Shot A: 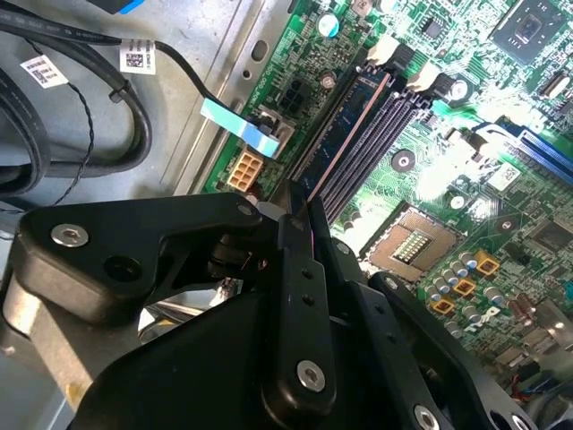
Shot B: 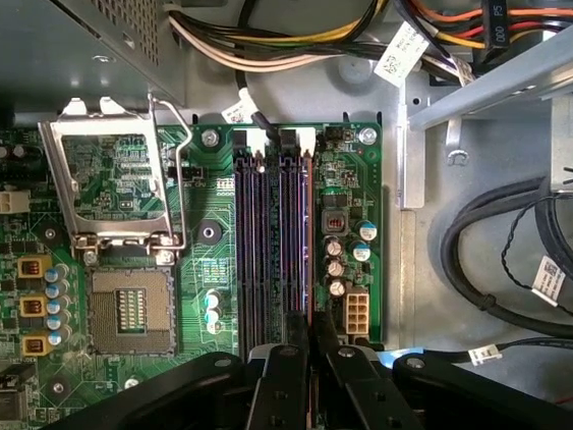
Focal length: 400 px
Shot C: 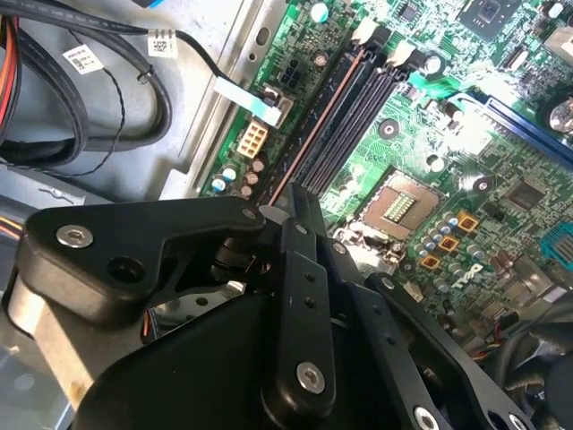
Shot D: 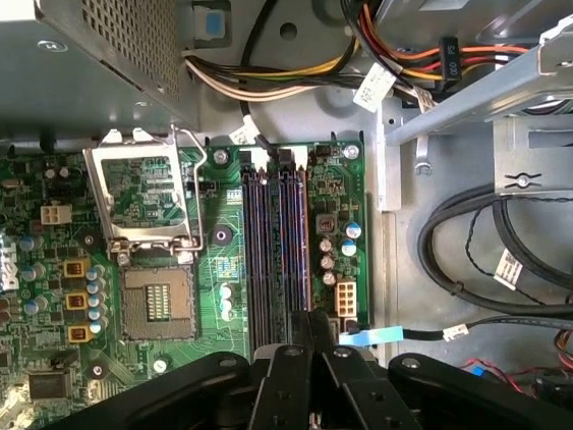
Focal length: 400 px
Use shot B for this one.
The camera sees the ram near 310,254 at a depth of 171 millimeters.
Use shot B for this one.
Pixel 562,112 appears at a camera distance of 143 millimeters.
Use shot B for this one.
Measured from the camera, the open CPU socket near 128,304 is 187 millimeters away.
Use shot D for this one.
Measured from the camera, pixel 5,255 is 223 millimeters away.
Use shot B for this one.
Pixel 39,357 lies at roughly 189 millimeters from the camera.
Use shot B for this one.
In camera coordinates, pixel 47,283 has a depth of 185 millimeters.
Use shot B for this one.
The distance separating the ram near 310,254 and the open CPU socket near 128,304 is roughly 89 millimeters.
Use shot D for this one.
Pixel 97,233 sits 222 millimeters from the camera.
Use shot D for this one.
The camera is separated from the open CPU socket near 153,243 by 216 millimeters.
